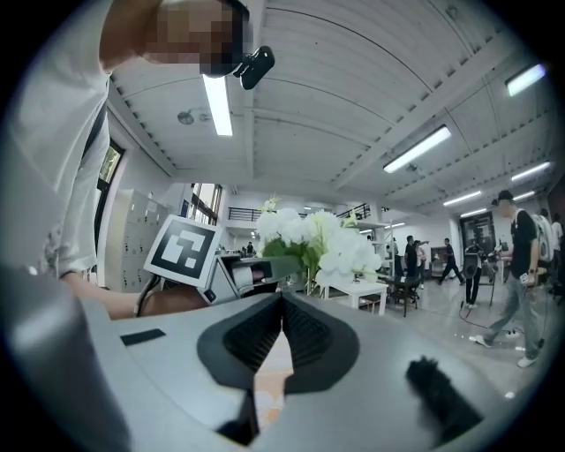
Give me the difference in range between point [272, 185] and point [300, 149], the first being farther. Give it in centimeters.
81 cm
Give me the difference in range between point [295, 177] and point [209, 159], the first being farther. Give it in centimeters.
65 cm
Give me the difference in range between point [315, 170] and point [172, 267], the first being farther. Give it in centimeters.
263 cm
Range to point [391, 202] in centimeters?
356 cm
how far apart point [272, 185] and point [209, 159]
Give it in centimeters.
147 cm
What's the as-the-crow-flies distance from point [315, 170] to point [172, 267] in centimeters?
302 cm
